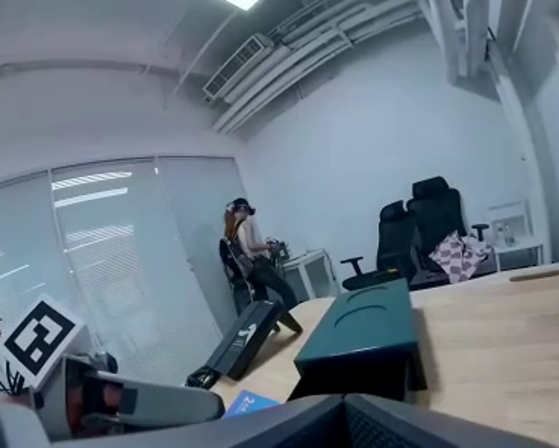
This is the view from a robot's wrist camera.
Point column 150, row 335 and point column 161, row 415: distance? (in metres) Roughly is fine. 2.4
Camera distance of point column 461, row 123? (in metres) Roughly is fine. 1.7
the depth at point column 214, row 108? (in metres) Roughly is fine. 3.5
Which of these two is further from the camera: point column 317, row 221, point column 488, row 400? point column 317, row 221
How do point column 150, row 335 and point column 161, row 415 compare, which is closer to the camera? point column 161, row 415
